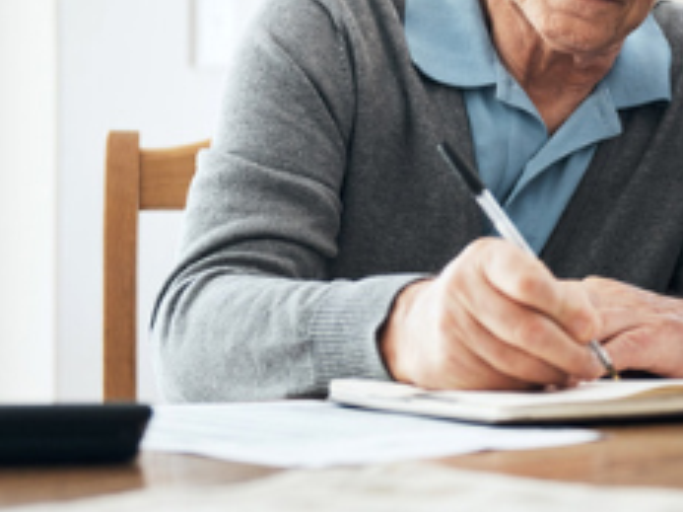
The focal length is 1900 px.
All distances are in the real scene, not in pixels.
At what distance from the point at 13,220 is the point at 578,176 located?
4.10 feet

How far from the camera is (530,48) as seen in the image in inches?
61.5

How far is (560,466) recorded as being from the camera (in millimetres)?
840

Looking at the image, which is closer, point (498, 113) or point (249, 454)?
point (249, 454)

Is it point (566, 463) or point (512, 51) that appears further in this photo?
point (512, 51)

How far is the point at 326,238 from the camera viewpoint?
4.71 ft

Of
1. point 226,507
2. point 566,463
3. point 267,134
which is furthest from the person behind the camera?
point 267,134

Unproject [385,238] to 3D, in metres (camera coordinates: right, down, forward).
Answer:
(0.03, -0.01, 1.50)

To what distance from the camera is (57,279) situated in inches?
102

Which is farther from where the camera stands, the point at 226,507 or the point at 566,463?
the point at 566,463

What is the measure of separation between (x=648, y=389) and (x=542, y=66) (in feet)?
1.88

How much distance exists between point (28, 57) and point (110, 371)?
1.02m

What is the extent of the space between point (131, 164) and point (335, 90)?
0.38 m

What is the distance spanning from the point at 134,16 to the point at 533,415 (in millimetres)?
1769

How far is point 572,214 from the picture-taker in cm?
155

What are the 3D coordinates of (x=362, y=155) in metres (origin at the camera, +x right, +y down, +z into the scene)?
(0.02, -0.08, 1.49)

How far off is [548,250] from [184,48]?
129 centimetres

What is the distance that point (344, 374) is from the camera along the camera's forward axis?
1175 millimetres

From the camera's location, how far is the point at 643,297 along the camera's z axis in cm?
128

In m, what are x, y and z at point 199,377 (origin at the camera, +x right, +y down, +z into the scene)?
(-0.09, 0.08, 1.28)

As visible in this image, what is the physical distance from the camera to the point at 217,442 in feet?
3.06

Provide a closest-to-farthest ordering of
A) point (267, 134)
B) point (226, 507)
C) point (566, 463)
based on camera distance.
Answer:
point (226, 507) < point (566, 463) < point (267, 134)

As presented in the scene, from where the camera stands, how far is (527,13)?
152cm
